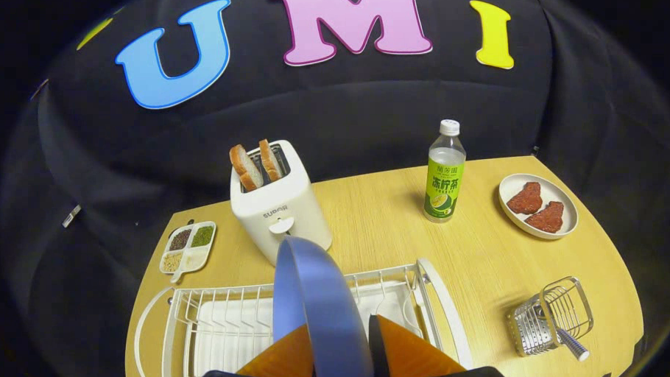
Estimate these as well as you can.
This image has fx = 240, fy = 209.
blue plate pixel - x=324, y=317
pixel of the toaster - x=276, y=207
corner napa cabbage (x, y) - no corner napa cabbage visible
